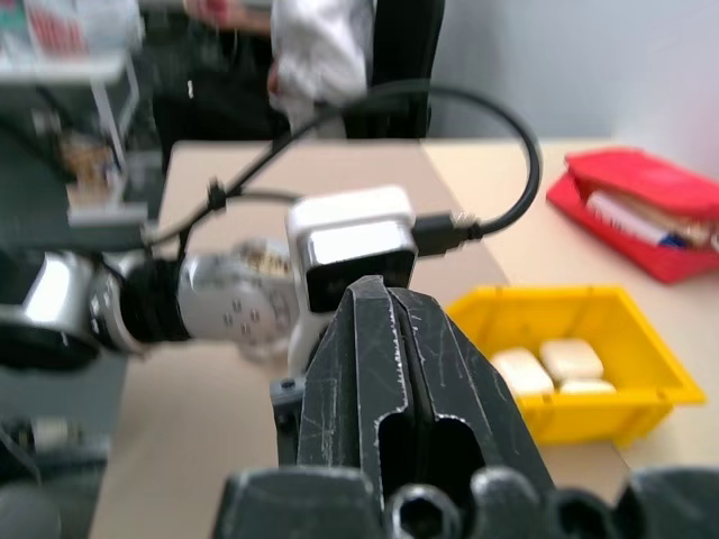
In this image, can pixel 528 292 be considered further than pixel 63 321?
Yes

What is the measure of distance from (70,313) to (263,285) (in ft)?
0.384

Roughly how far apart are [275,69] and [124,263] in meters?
0.848

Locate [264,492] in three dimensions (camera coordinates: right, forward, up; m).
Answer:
(-0.009, 0.044, -0.023)

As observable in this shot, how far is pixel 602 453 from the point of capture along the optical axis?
346mm

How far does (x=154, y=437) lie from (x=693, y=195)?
60.4 centimetres

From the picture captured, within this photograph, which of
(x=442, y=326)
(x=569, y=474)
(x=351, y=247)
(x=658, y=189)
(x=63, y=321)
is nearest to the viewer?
(x=442, y=326)

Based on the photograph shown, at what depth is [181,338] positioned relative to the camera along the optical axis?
29.0 centimetres

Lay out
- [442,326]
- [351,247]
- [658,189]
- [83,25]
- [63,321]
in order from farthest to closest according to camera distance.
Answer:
[83,25] > [658,189] > [63,321] > [351,247] > [442,326]

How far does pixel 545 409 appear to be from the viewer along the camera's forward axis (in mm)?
289

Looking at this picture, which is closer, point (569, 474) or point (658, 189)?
point (569, 474)

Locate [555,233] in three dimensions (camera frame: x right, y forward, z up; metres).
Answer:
(0.258, 0.574, 0.042)

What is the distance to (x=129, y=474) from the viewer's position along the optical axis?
12.14 inches

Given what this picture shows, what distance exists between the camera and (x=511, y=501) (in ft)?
0.154

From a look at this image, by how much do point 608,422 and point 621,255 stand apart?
0.304 metres

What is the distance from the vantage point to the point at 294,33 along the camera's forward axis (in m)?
0.959

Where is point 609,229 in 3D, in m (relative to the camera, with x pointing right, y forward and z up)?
(0.312, 0.546, 0.044)

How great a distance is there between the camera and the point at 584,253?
54.7 cm

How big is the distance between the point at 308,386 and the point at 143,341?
26.3cm

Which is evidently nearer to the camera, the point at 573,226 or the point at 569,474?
the point at 569,474

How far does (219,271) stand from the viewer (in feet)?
0.880

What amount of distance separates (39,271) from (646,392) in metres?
0.402

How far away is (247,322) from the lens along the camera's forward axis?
0.273 m
